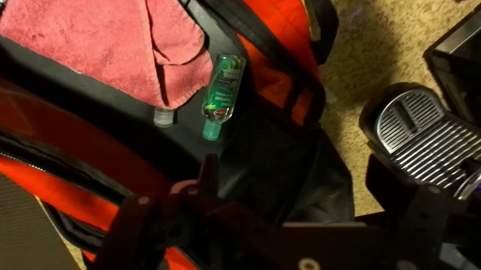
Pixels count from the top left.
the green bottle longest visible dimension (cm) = 11.5
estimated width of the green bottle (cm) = 3.7
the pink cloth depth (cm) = 25.5
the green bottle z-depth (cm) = 33.5
